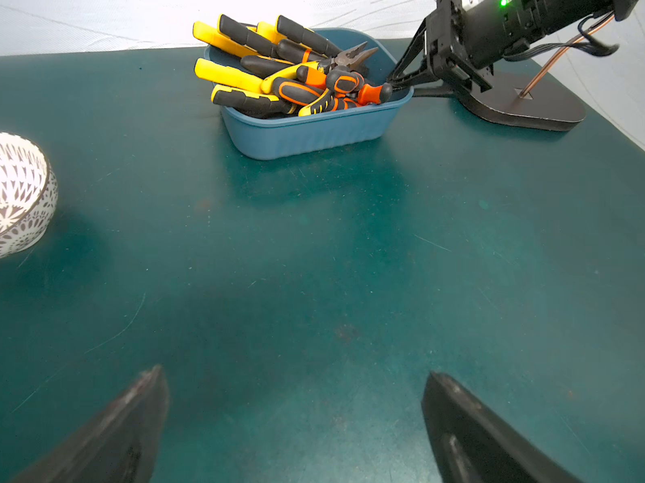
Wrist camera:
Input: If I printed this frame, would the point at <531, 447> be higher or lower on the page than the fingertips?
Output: lower
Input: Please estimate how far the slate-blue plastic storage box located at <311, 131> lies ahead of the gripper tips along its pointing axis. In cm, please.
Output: roughly 26.4 cm
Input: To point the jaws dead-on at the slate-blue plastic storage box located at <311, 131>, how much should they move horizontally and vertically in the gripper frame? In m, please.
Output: right: 0.017 m; up: 0.046 m
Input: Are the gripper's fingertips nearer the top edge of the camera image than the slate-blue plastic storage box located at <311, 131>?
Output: no
